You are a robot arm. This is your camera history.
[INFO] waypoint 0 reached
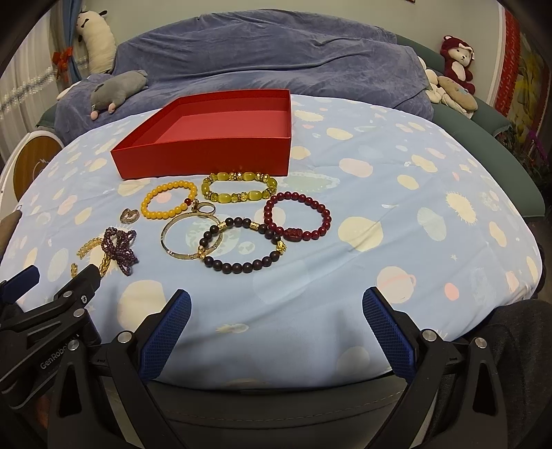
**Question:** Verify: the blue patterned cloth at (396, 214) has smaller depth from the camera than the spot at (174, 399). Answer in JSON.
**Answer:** {"value": false}

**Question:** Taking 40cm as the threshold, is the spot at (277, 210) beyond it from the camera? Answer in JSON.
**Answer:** {"value": false}

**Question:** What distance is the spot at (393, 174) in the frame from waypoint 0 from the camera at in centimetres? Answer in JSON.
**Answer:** {"value_cm": 25.8}

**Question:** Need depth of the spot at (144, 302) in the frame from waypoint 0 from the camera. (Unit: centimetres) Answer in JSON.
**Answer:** {"value_cm": 14.2}

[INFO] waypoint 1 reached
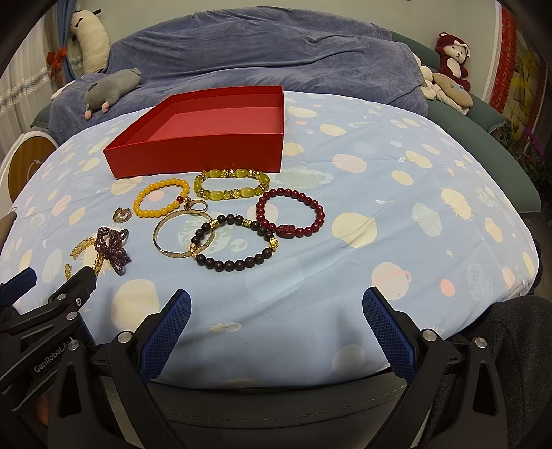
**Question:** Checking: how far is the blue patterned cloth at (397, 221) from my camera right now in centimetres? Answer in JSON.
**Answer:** {"value_cm": 19.8}

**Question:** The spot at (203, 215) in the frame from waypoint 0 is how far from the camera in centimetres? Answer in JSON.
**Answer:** {"value_cm": 20.1}

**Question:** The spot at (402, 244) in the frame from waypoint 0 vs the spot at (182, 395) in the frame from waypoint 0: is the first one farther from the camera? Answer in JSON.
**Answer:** {"value": true}

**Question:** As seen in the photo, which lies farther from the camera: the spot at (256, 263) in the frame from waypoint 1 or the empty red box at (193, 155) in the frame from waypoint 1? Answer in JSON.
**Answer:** {"value": "empty red box at (193, 155) in the frame from waypoint 1"}

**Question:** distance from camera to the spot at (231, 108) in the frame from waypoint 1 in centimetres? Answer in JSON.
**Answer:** {"value_cm": 38.7}

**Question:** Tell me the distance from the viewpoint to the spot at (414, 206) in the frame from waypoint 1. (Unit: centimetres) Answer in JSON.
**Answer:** {"value_cm": 21.4}

